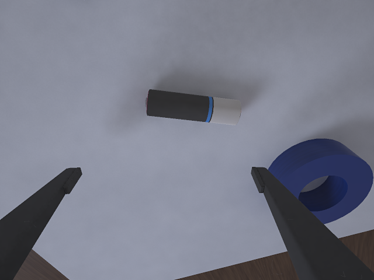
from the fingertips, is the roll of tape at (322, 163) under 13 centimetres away yes
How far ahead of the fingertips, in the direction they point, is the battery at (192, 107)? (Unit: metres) 0.008 metres
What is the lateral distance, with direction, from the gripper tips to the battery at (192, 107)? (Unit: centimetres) right by 1.5 centimetres
